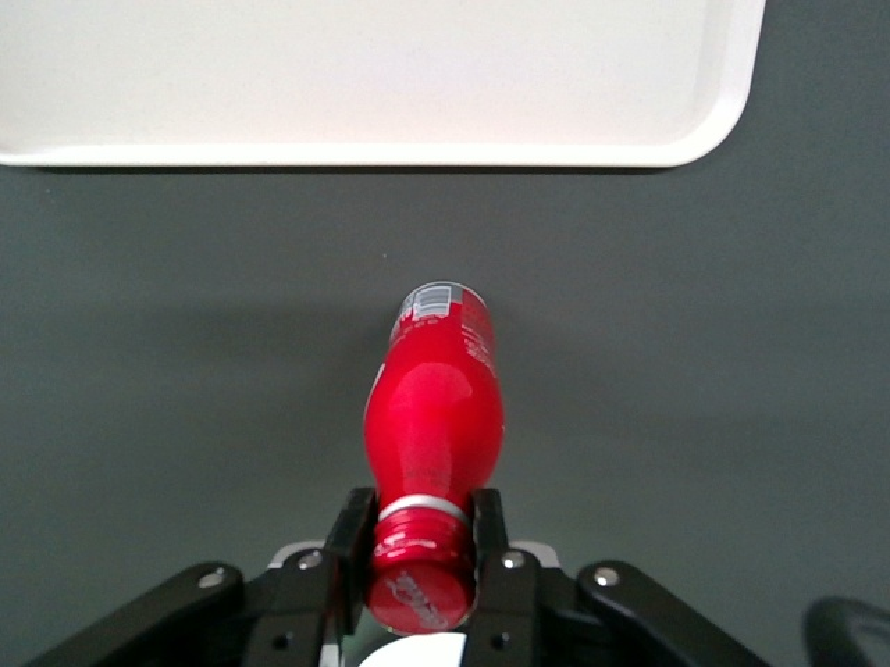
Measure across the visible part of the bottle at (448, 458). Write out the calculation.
Physical size ≈ 4.2 cm
Edges: (367, 458), (497, 458)
Size in pixels = 497 - 367 = 130 px
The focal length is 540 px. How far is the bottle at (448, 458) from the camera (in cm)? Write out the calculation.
Distance from the camera = focal length * physical size / size in pixels = 540 * 4.2 / 130 = 17.4 cm
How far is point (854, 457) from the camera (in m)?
0.33
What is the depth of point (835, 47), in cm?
25.0
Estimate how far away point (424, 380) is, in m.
0.18
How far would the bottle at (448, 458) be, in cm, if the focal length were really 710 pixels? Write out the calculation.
Distance from the camera = focal length * physical size / size in pixels = 710 * 4.2 / 130 = 22.9 cm
